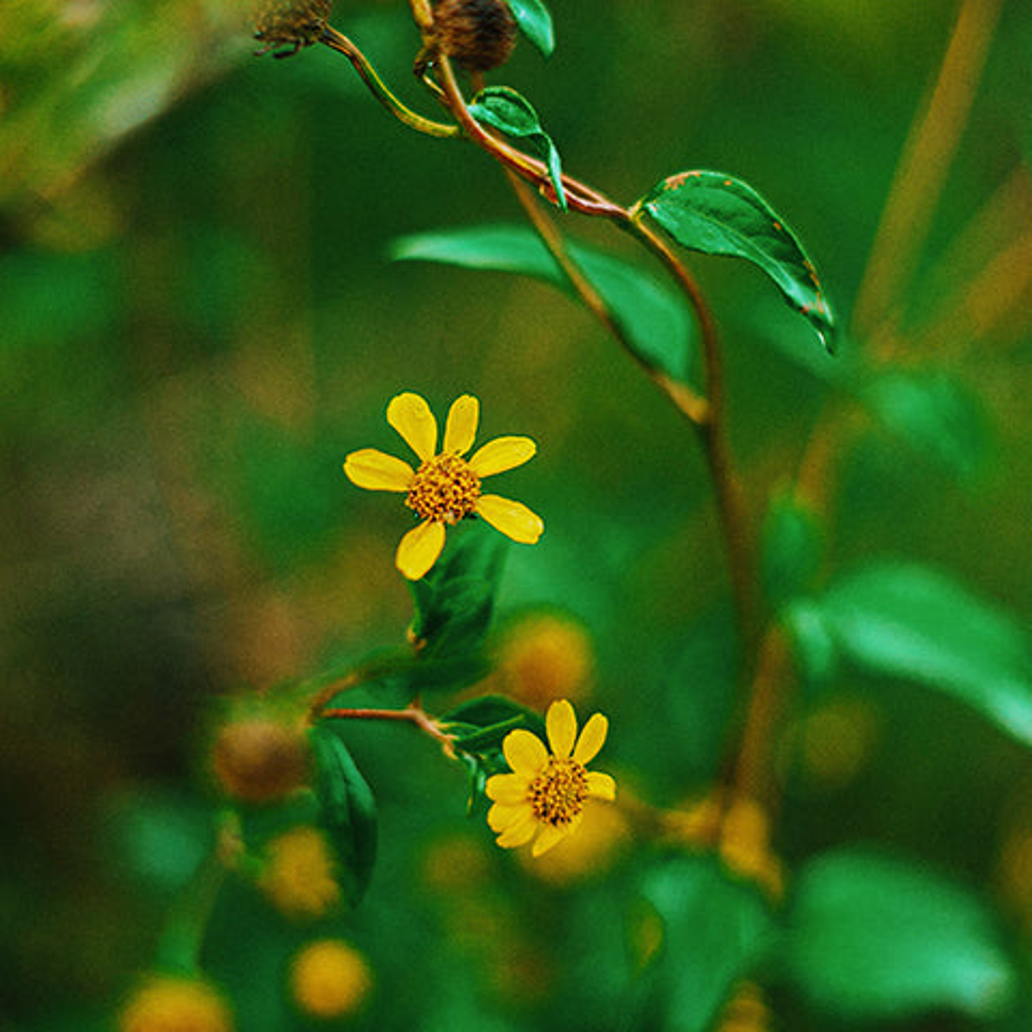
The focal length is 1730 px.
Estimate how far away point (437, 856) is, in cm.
33.8
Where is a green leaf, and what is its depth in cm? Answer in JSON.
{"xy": [603, 269], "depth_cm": 30.1}
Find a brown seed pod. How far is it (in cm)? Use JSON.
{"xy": [259, 760], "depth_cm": 27.3}
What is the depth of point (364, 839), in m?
0.231
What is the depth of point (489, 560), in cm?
25.5
